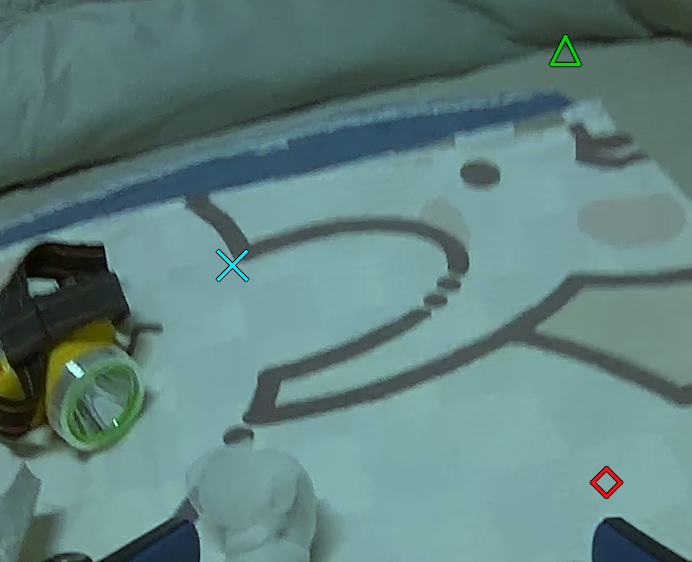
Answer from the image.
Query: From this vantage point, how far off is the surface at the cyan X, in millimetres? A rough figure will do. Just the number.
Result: 333
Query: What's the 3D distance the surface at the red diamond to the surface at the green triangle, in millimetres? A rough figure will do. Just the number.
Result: 473
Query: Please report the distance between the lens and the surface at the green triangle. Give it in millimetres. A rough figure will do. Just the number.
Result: 548
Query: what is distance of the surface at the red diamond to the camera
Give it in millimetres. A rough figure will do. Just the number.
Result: 207
